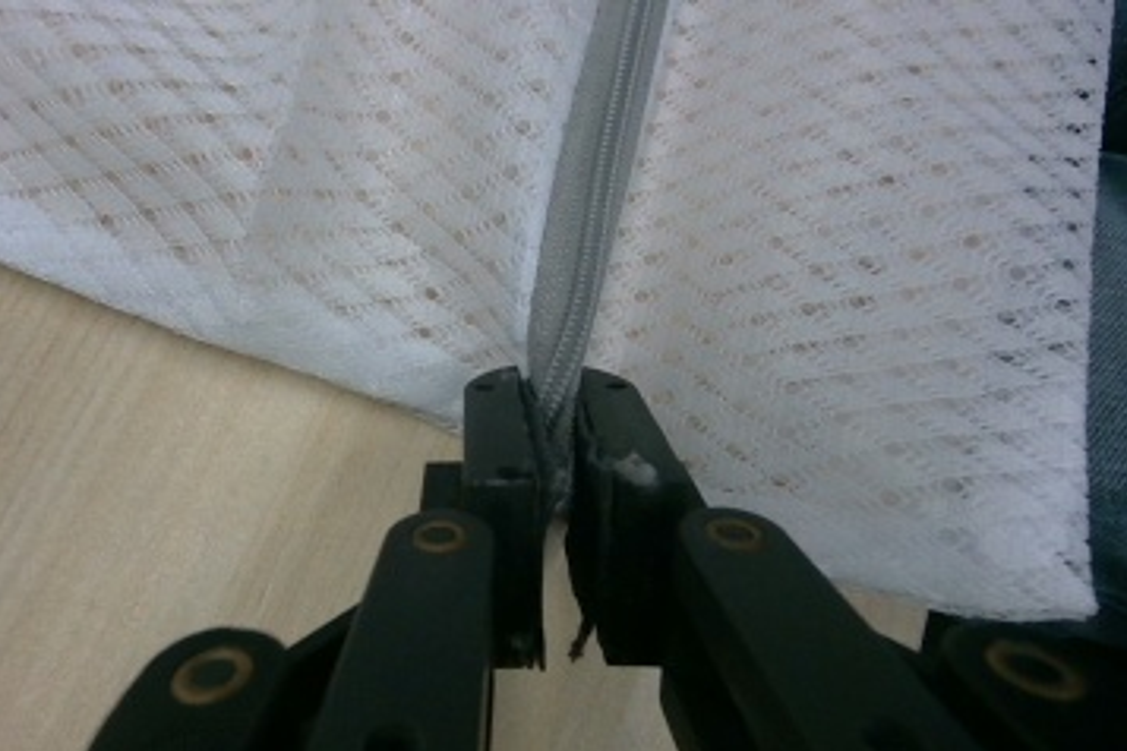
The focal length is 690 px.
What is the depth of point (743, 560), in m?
0.064
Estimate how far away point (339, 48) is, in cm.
13.4
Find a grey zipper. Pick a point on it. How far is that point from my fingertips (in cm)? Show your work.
Where the fingertips would meet: pixel (548, 424), depth ≈ 11.4 cm
Grey zipper: pixel (598, 149), depth ≈ 11.7 cm
Ahead = object depth - fingertip depth = 11.7 - 11.4 = 0.3 cm
Right of the fingertips ≈ 0.9 cm
Down from the fingertips ≈ -4.7 cm
Straight-line distance = √(ahead² + right² + down²) = √(0.3² + 0.9² + (-4.7)²) = 4.8 cm
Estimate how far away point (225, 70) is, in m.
0.129
